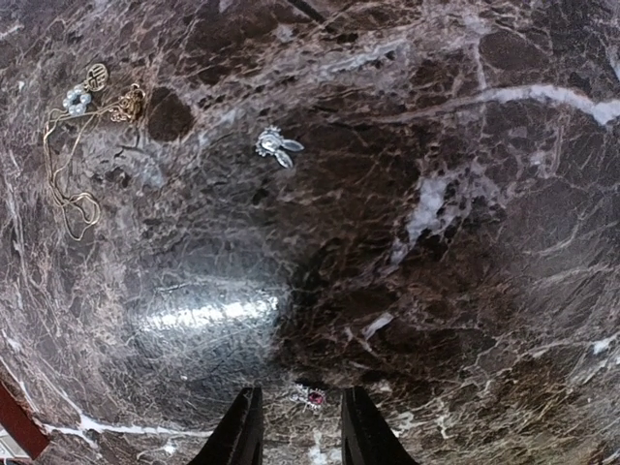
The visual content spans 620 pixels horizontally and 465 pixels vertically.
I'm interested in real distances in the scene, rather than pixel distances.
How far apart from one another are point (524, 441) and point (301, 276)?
12.5 cm

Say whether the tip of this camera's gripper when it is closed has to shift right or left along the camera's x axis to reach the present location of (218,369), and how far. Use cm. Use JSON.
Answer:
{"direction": "left", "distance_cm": 3.0}

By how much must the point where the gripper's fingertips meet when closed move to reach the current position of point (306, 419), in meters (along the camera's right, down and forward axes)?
(0.002, 0.018, 0.018)

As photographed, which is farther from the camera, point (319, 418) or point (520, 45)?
point (319, 418)

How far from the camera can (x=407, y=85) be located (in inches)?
2.97

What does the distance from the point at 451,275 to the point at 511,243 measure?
0.020 m

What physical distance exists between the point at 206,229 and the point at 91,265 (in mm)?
54

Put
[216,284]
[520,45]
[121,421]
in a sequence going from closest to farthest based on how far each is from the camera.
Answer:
[520,45], [216,284], [121,421]

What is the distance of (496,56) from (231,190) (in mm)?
82

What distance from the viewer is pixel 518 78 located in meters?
0.069

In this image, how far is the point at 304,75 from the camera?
0.258ft

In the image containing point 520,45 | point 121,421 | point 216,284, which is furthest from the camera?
point 121,421

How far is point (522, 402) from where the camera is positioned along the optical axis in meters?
0.097

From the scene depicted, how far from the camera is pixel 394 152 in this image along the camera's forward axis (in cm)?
8.1

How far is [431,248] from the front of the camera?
0.284 feet

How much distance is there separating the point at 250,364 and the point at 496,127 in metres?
0.106

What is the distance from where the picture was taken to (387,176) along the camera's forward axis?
83mm

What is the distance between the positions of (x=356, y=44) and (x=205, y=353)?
0.355 ft

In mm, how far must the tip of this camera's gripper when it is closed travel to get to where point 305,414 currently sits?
23

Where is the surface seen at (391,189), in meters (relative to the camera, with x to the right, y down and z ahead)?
(0.024, -0.011, 0.084)

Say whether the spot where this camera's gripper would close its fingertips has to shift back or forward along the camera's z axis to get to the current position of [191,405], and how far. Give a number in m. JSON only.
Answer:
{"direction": "forward", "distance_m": 0.026}

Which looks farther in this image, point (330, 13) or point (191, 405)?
point (191, 405)

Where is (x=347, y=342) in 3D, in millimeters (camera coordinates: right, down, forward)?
(14, 34, 99)

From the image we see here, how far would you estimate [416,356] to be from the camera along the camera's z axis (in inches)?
3.81

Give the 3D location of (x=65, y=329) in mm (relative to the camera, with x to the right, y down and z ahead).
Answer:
(-109, 45, 122)

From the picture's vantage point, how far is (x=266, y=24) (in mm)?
76
